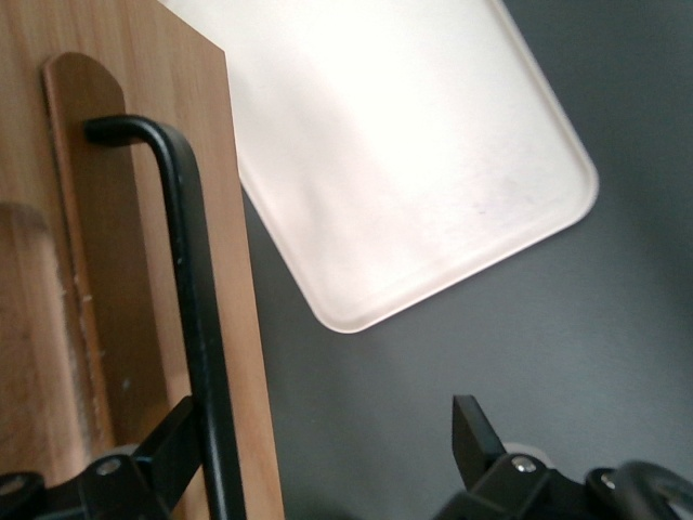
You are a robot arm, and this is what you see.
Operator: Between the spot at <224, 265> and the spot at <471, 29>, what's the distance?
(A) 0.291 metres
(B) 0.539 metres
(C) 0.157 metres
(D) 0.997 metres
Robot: (A) 0.291 metres
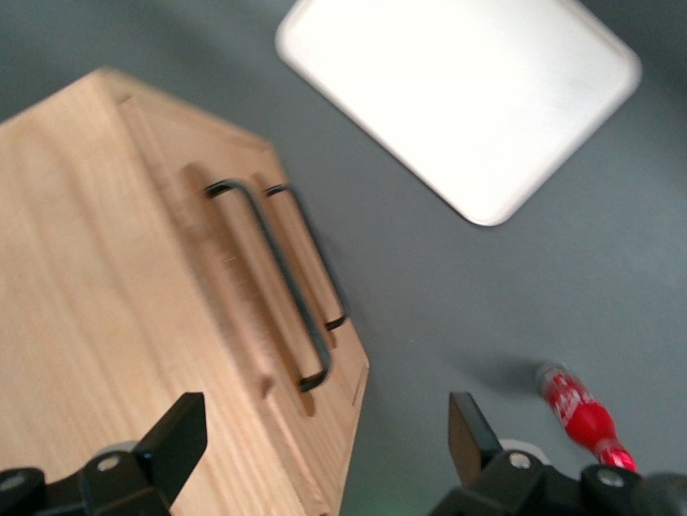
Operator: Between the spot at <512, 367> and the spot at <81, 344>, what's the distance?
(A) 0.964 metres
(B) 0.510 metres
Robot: (B) 0.510 metres
